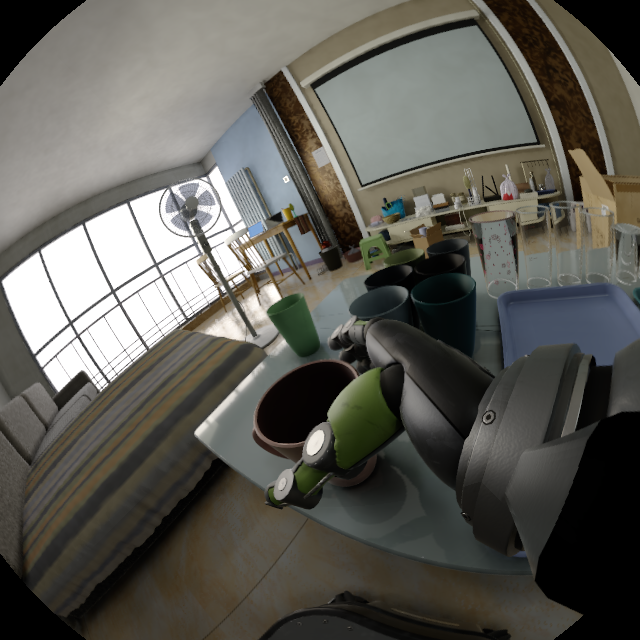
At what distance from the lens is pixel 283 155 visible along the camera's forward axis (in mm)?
2420

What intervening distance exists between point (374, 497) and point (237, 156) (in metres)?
4.197

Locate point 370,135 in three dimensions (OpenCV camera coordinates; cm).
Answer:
(51.2, -186.9, 187.7)

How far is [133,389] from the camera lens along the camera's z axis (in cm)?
85.5

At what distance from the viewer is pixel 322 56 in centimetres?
146.7

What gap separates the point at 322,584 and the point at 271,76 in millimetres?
4003

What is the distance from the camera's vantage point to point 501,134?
121.4 cm

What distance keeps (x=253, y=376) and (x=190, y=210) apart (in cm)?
132.8

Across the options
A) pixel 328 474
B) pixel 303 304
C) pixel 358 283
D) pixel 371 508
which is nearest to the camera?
pixel 328 474

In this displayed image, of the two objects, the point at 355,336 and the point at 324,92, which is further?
the point at 324,92

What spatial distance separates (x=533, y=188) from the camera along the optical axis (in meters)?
1.275

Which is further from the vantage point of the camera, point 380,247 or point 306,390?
point 380,247

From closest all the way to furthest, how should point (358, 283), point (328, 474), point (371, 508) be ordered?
1. point (328, 474)
2. point (371, 508)
3. point (358, 283)

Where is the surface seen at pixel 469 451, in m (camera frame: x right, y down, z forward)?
(0.039, 0.034, 0.047)

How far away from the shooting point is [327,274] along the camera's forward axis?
270.0cm

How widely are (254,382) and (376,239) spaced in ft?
6.439

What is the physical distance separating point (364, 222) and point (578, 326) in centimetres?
266.0

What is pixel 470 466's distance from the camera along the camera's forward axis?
4.2 centimetres

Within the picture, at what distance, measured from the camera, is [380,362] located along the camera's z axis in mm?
105

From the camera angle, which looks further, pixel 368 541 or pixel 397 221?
pixel 397 221

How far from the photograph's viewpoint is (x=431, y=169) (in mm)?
1846

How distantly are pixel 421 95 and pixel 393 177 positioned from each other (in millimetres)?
952

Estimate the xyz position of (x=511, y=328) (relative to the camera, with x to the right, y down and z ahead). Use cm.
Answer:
(25.5, 1.1, 24.6)
